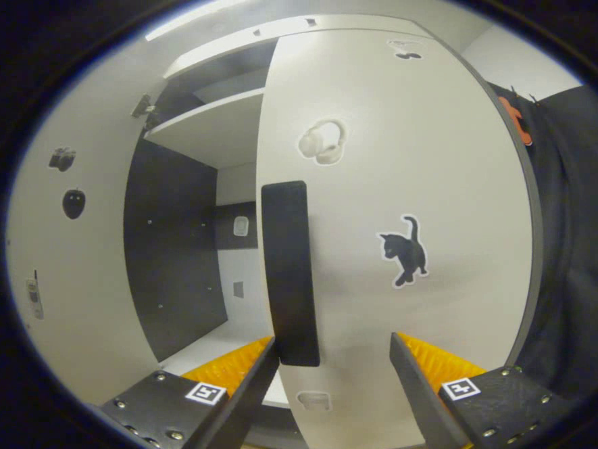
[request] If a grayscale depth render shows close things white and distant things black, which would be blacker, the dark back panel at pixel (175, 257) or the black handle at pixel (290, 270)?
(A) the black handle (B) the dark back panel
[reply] (B)
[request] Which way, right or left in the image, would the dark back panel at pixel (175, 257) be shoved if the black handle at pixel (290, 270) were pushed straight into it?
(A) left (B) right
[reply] (A)
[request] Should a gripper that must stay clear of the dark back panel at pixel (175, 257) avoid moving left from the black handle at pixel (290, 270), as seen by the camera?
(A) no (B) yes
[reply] (B)
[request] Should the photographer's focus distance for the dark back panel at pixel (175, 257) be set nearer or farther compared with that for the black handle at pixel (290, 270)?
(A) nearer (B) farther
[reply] (B)
